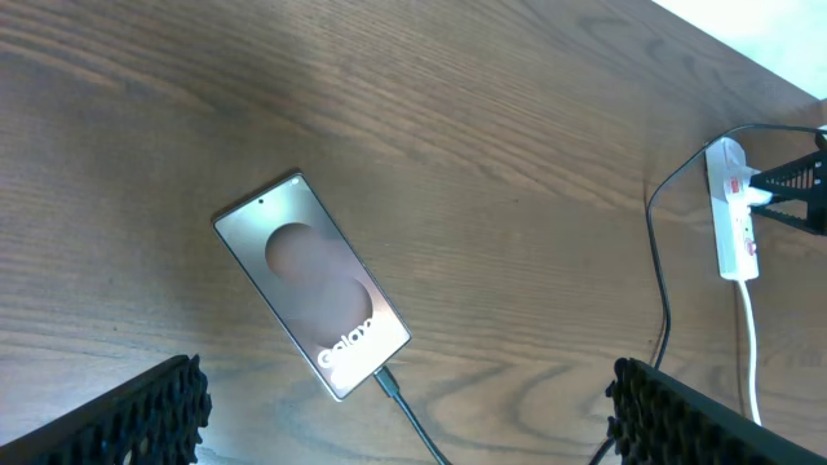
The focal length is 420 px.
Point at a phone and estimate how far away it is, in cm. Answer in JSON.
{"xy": [282, 238], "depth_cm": 31.9}
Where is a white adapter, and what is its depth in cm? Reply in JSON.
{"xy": [733, 195], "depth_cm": 57.4}
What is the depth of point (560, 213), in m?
0.463
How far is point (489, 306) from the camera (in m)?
0.399
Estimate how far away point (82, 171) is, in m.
0.272
